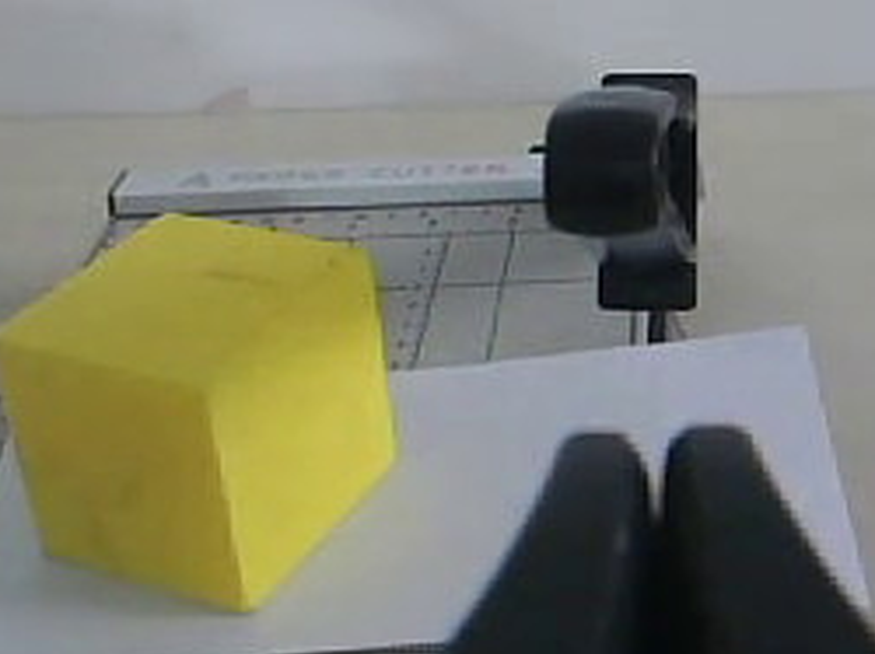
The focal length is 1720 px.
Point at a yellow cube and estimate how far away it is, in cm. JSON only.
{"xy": [197, 382], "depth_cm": 36.2}
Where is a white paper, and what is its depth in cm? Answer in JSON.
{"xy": [407, 564], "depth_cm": 39.5}
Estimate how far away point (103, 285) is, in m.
0.399
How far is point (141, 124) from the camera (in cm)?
71.2
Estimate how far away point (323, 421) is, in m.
0.397
